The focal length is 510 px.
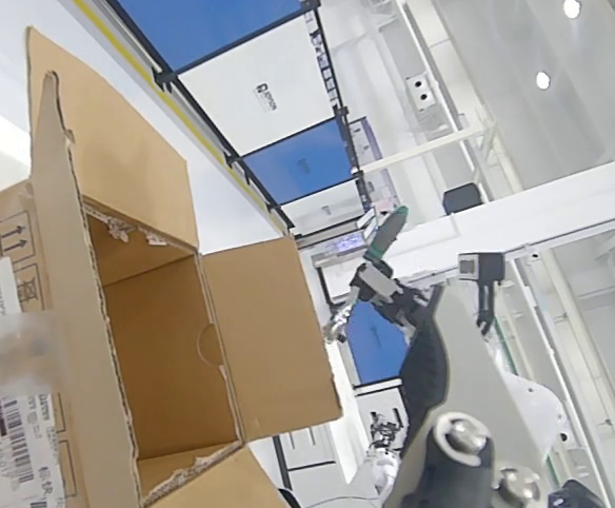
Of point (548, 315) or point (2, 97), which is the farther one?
point (548, 315)

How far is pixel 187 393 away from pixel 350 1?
21.842 ft

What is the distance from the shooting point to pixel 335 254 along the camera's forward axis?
21.335ft

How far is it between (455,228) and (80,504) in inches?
232.82

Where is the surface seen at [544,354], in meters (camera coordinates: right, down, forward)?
(2.963, 1.294, 7.191)

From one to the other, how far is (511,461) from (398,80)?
6962mm

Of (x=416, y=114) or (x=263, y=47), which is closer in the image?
(x=263, y=47)

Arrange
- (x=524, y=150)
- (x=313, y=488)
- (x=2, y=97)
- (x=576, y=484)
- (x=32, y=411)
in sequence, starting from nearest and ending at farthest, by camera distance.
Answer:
(x=32, y=411), (x=2, y=97), (x=576, y=484), (x=313, y=488), (x=524, y=150)

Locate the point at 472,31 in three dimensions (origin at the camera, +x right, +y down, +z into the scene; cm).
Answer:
(205.3, -284.4, 706.7)

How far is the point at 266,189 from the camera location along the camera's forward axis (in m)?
5.187

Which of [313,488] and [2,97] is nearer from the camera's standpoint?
[2,97]

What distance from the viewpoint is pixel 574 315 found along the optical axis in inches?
276.69

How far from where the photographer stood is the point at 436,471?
0.083 m

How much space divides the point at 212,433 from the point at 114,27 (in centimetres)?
298.1

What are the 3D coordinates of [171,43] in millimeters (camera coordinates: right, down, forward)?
(-834, -1327, 3072)

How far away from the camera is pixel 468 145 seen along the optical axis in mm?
6951

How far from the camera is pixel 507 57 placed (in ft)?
22.631

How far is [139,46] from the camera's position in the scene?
3130 mm

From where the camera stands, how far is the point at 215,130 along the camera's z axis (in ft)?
13.337

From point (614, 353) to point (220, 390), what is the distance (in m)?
7.290

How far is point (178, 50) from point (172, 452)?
3.075 m

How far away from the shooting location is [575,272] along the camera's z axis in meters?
7.027

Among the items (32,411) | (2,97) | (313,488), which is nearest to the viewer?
(32,411)
